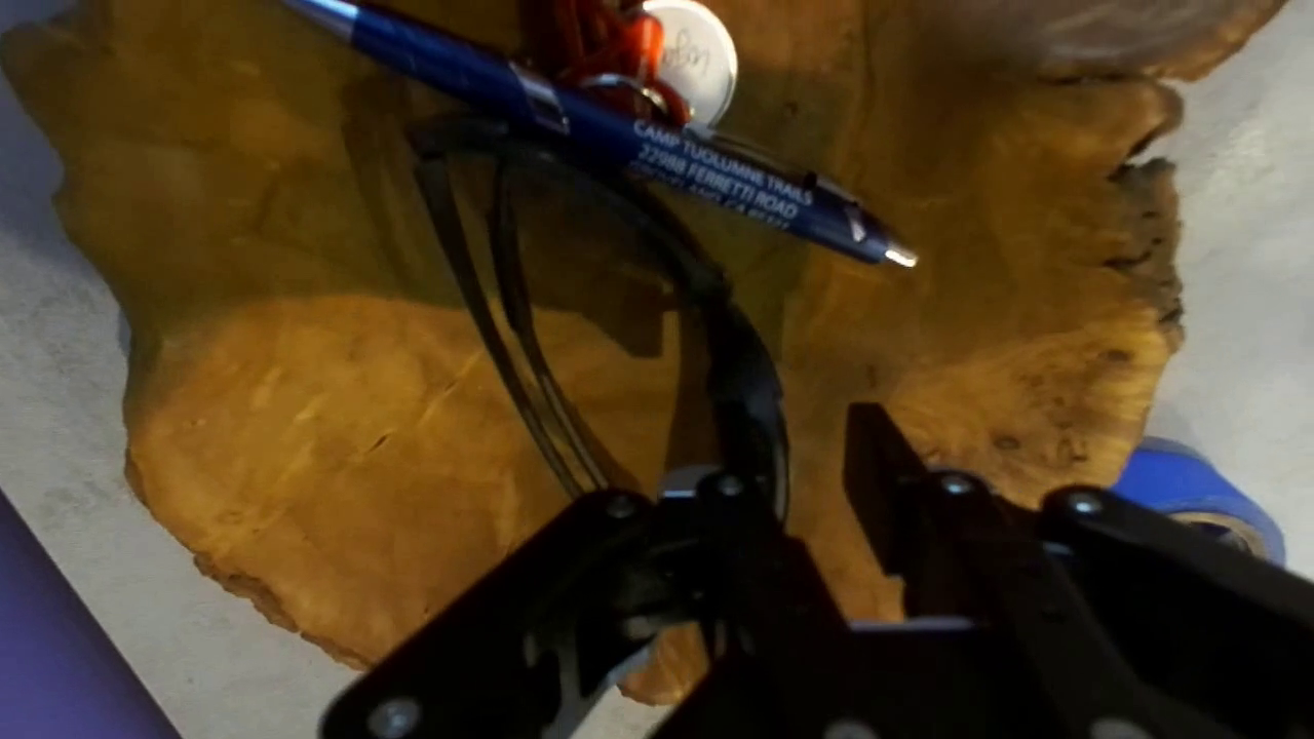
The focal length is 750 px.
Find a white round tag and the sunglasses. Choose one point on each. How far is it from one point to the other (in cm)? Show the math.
White round tag: at (697, 62), depth: about 16.4 cm
Sunglasses: at (743, 370), depth: about 17.0 cm
Difference across the image: about 6.8 cm
Depth difference = 17.0 - 16.4 = 0.6 cm
Total distance = sqrt(difference across the image^2 + depth difference^2) = sqrt(6.8^2 + 0.6^2) = 6.8 cm
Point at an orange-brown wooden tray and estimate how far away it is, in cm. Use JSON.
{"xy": [308, 431], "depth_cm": 18.7}
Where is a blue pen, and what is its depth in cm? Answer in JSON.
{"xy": [606, 128], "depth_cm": 15.4}
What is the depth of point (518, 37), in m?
0.16
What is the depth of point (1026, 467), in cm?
19.5
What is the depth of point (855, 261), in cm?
18.9
